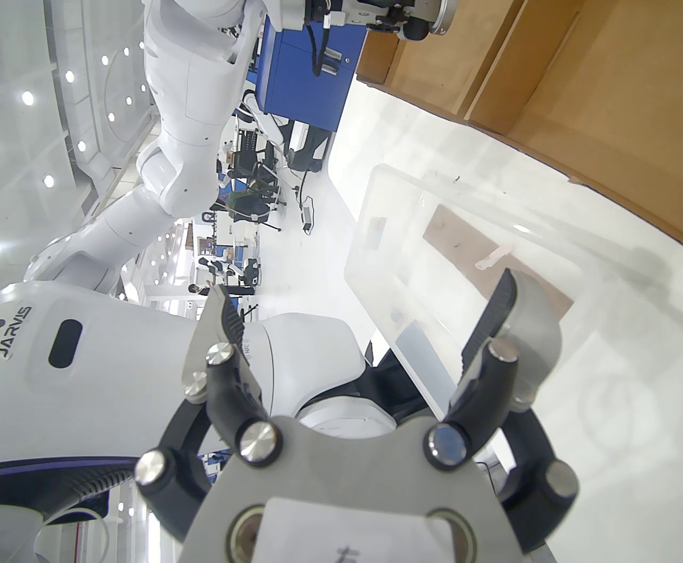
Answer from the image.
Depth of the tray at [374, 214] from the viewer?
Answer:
41.8 centimetres
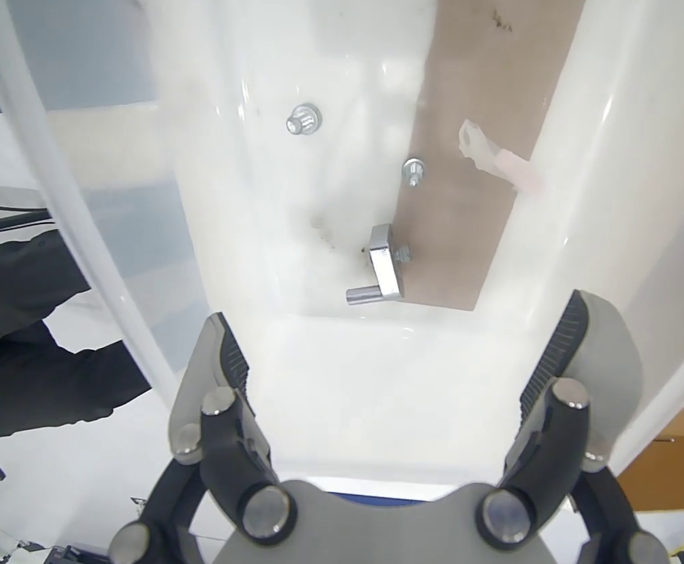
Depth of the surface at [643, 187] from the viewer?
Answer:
15.0 centimetres
